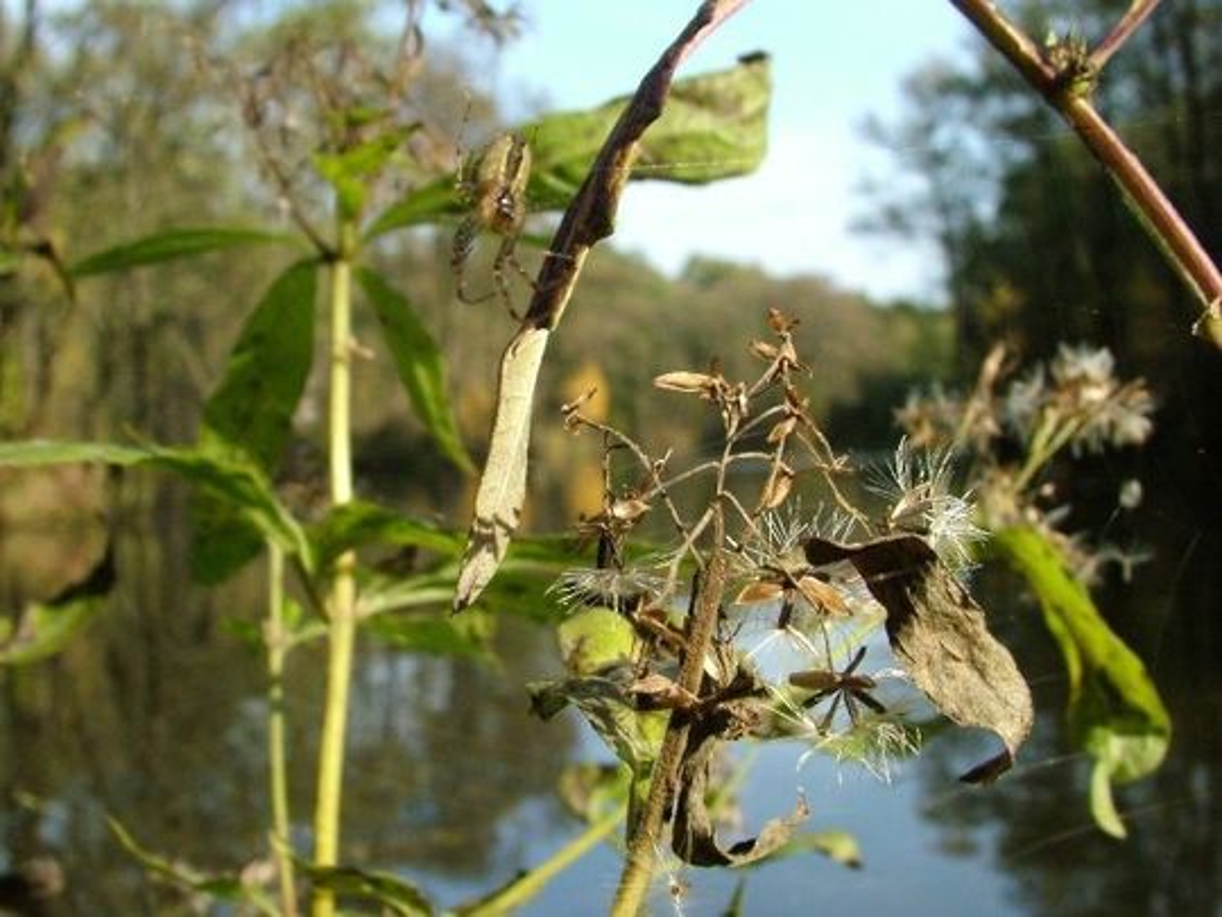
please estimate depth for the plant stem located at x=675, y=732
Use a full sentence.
From the lens, the plant stem located at x=675, y=732 is about 28.5 cm away.
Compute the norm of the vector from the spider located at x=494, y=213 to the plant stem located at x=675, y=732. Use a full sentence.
In the real scene, the spider located at x=494, y=213 and the plant stem located at x=675, y=732 are separated by 7.1 cm, point to point.
